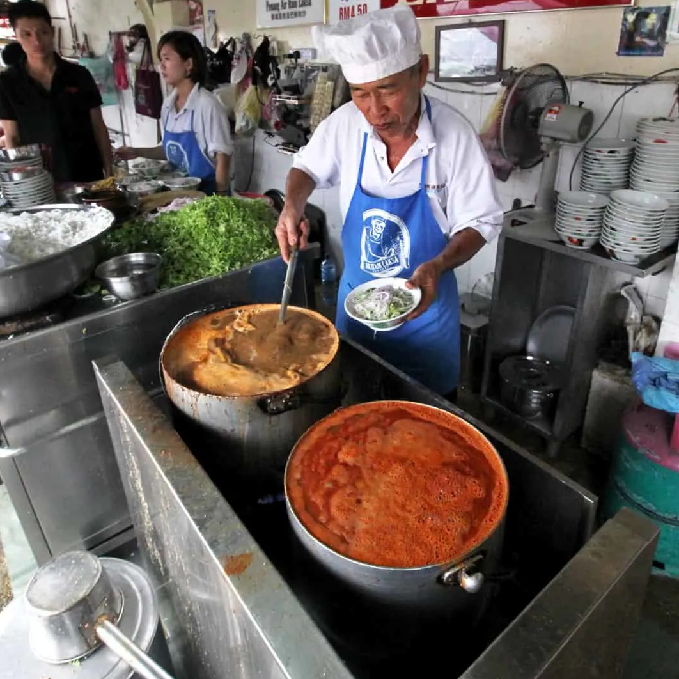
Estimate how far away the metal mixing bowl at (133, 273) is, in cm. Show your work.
Opposite edges: (96, 274), (162, 274)
True span ≈ 24.0 cm
Apparent span = 162 - 96 = 66 px
Focal length ≈ 550 px
Distance = focal length * true span / apparent span = 550 * 24.0 / 66 = 200.0 cm
